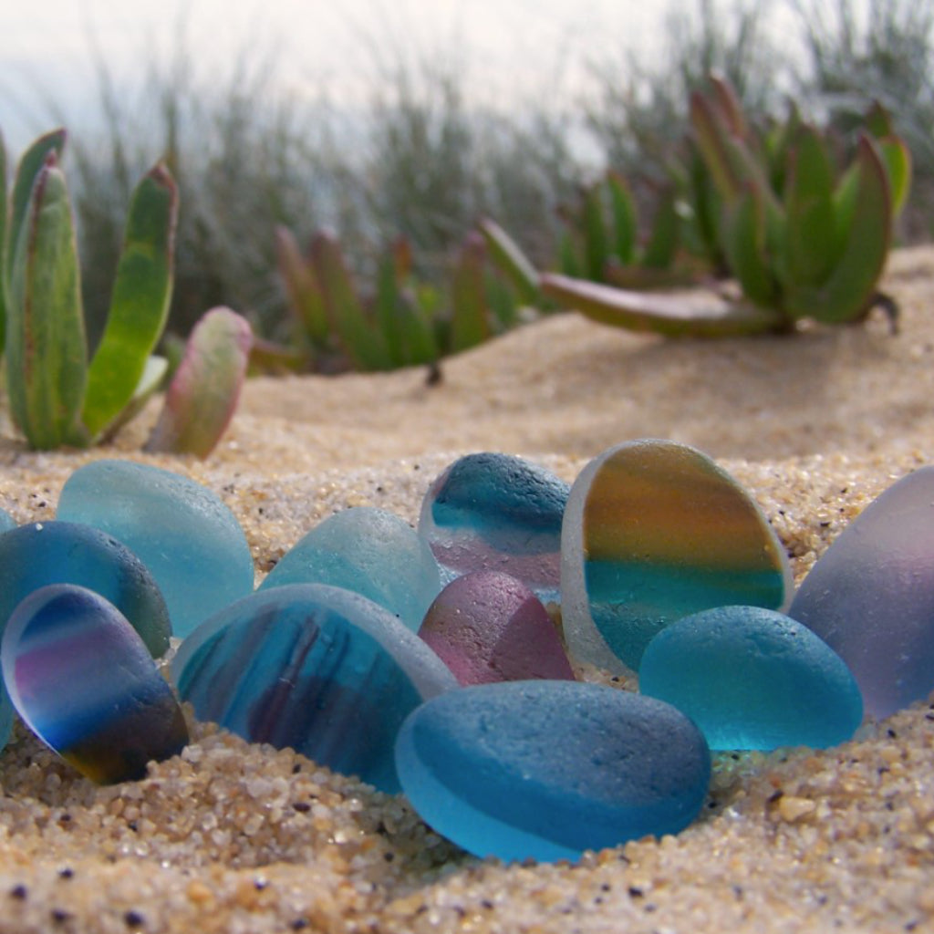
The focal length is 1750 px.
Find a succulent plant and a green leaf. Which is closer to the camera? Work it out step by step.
Succulent plant: at (776, 227), depth ≈ 32.9 cm
Green leaf: at (46, 316), depth ≈ 22.4 cm
Depths: 22.4 < 32.9
Answer: green leaf
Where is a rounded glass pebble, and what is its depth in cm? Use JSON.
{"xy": [550, 768], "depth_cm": 13.2}
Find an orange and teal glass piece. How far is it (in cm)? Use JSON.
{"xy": [658, 549], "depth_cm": 16.1}
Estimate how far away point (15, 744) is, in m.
0.149
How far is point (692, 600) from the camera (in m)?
0.160
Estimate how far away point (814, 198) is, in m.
0.310
